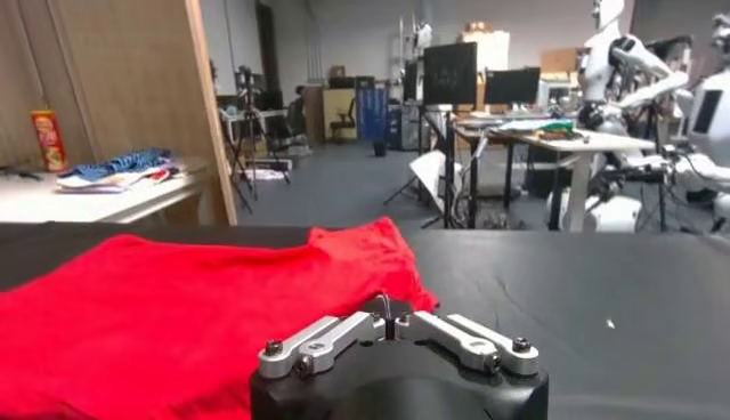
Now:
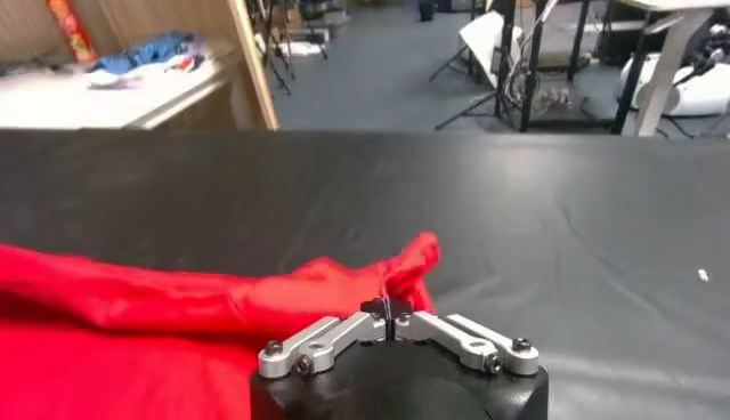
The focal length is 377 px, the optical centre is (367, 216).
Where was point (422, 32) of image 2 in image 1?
[376, 165]
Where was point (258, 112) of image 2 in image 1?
[223, 218]
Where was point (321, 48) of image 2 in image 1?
[284, 175]
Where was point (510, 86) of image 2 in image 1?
[455, 208]
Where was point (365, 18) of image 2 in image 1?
[325, 152]
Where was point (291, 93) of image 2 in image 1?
[253, 211]
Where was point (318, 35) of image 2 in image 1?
[282, 164]
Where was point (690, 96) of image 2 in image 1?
[603, 220]
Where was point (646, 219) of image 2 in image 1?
[566, 287]
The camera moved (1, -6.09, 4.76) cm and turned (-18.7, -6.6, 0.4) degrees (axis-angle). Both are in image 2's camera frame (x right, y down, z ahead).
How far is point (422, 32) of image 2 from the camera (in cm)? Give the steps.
Match in image 1: (376, 165)
Lens distortion: small
Corrected for the turn = (376, 165) rotated by (18.7, 6.6, -0.4) degrees = (423, 27)
Disparity in y = 27 − 32 = -5 px, too small to triangulate
Estimated depth ≈ 457.7 cm
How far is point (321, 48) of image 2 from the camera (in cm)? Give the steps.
Match in image 1: (284, 175)
Lens distortion: small
Corrected for the turn = (284, 175) rotated by (18.7, 6.6, -0.4) degrees = (323, 44)
Disparity in y = 44 − 48 = -4 px, too small to triangulate
Estimated depth ≈ 429.8 cm
